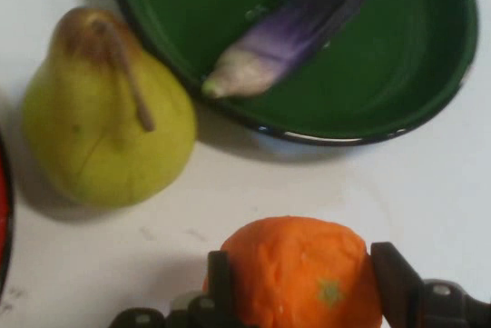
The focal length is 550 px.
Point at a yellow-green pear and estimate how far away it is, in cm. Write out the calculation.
Pixel: (103, 114)
Opposite edges: (46, 57), (165, 187)
Size in the image = sqrt((165 - 46)^2 + (187 - 57)^2) = 176 px
Real size: about 7.0 cm
Depth = focal length * real size / size in the image = 550 * 7.0 / 176 = 21.9 cm
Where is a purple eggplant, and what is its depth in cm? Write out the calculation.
Pixel: (300, 28)
Opposite edges: (278, 8), (318, 49)
Size in the image = sqrt((318 - 278)^2 + (49 - 8)^2) = 57 px
Real size: about 3.0 cm
Depth = focal length * real size / size in the image = 550 * 3.0 / 57 = 28.9 cm
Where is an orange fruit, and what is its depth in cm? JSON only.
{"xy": [305, 284], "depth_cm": 16.0}
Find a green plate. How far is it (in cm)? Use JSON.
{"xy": [418, 65], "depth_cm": 33.0}
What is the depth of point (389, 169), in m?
0.313
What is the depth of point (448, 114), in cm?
33.6
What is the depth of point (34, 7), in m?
0.293
